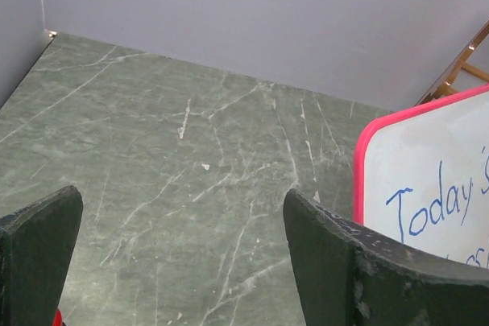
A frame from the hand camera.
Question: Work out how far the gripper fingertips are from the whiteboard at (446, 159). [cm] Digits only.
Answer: 26.7

